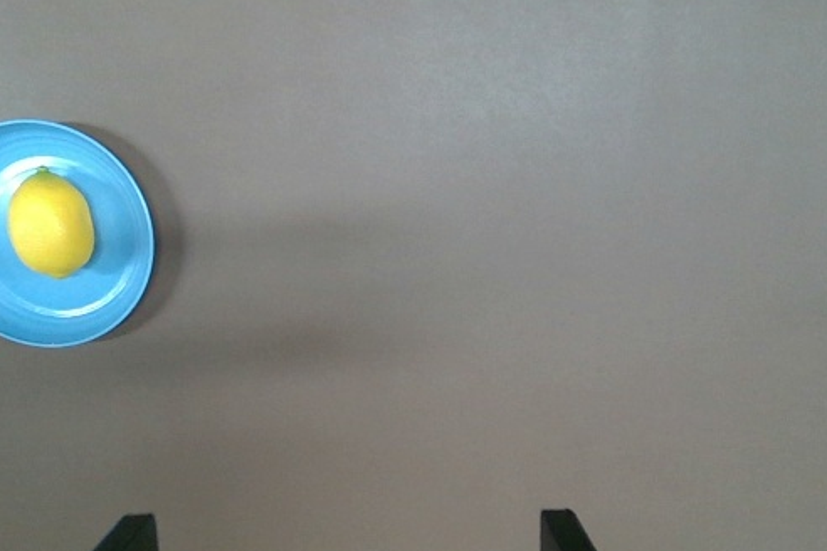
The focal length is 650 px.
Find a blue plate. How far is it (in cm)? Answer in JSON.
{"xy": [103, 291], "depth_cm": 57.5}
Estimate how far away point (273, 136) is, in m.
0.56
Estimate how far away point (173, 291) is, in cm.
58.7
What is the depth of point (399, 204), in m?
0.57
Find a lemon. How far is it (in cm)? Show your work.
Position in the image: (51, 224)
Endpoints: (19, 258), (82, 195)
Apparent size = √((82 − 19)² + (258 − 195)²) = 89 px
Actual size ≈ 7.0 cm
Depth = focal length × actual size / apparent size = 650 × 7.0 / 89 = 51.1 cm
